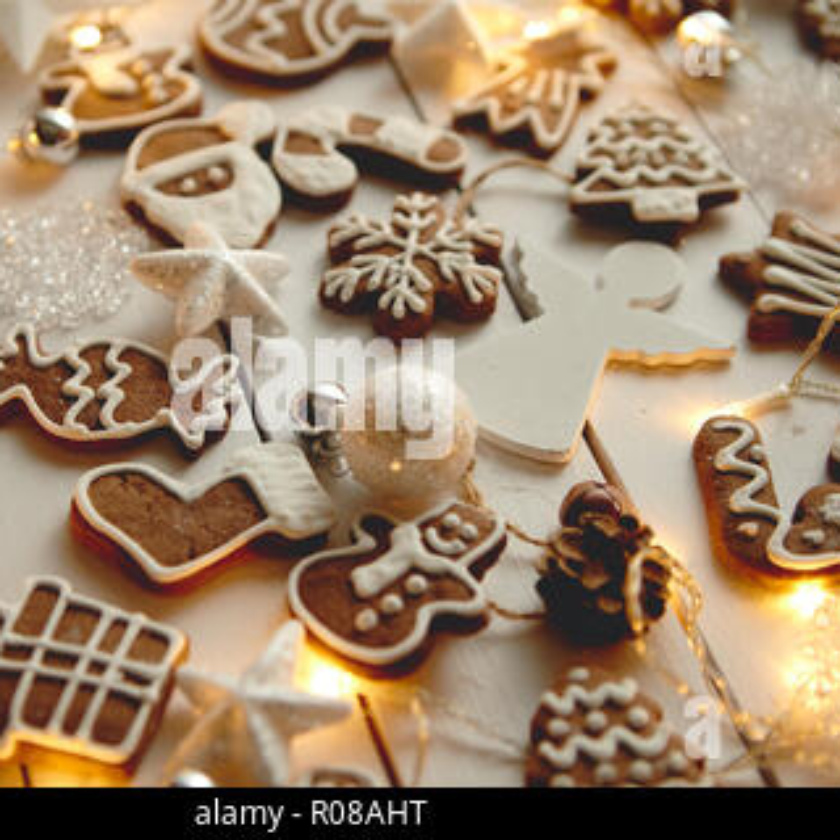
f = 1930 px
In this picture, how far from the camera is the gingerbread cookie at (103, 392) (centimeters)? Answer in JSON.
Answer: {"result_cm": 61.8}
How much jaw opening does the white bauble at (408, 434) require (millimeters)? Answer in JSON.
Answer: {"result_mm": 41}
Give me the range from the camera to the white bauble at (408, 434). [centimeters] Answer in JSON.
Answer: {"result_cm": 56.7}
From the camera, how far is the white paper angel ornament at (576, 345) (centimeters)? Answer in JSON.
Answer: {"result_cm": 64.2}
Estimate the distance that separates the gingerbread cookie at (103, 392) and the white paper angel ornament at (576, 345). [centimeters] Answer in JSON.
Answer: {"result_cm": 15.7}
